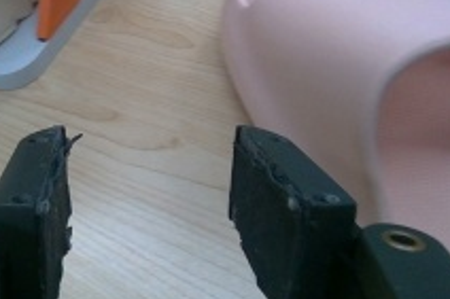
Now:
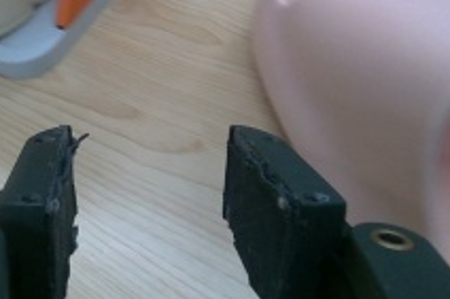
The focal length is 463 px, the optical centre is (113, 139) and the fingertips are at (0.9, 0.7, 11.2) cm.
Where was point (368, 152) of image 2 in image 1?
[323, 137]
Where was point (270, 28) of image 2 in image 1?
[234, 28]
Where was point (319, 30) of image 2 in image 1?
[276, 27]
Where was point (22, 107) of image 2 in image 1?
[9, 116]
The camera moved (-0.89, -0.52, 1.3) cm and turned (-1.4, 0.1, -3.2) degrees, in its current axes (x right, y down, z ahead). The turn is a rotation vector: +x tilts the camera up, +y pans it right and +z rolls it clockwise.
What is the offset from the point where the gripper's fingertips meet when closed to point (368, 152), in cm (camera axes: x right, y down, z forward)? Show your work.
Same point in image 1: (323, 137)
Lens distortion: small
Without the rotation = (323, 137) rotated by (1.4, -0.1, 3.2) degrees = (322, 137)
Disparity in x = 322 − 368 = -46 px
Pixels from centre = 322 − 113 = 209 px
Depth = (focal length × move right − pixels from centre × move ahead) ÷ disparity = (463 × (-0.89) − 209 × 1.3) ÷ (-46) = (-412.07 − 271.7) ÷ (-46) = -683.77 ÷ (-46) = 14.9 cm
Right of the camera = (x − centre x) × depth ÷ focal length = (368 − 113) × 14.9 ÷ 463 = 8.2 cm
Down from the camera = (y − centre y) × depth ÷ focal length = (152 − 139) × 14.9 ÷ 463 = 0.4 cm
From the fingertips = (right, down, depth) − fingertips = (8.2, 0.4, 14.9) − (0.9, 0.7, 11.2) = (7.3, -0.3, 3.7) cm
Is that point where the fingertips would close? no
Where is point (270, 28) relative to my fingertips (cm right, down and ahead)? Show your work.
Same point in image 1: (234, 28)
Lens distortion: small
Without the rotation = (234, 28) rotated by (1.4, -0.1, 3.2) degrees = (240, 23)
Disparity in x = 240 − 270 = -30 px
Pixels from centre = 240 − 113 = 127 px
Depth = (focal length × move right − pixels from centre × move ahead) ÷ disparity = (463 × (-0.89) − 127 × 1.3) ÷ (-30) = (-412.07 − 165.1) ÷ (-30) = -577.17 ÷ (-30) = 19.2 cm
Right of the camera = (x − centre x) × depth ÷ focal length = (270 − 113) × 19.2 ÷ 463 = 6.5 cm
Down from the camera = (y − centre y) × depth ÷ focal length = (28 − 139) × 19.2 ÷ 463 = -4.6 cm
From the fingertips = (right, down, depth) − fingertips = (6.5, -4.6, 19.2) − (0.9, 0.7, 11.2) = (5.6, -5.3, 8.0) cm
Is that point where the fingertips would close? no
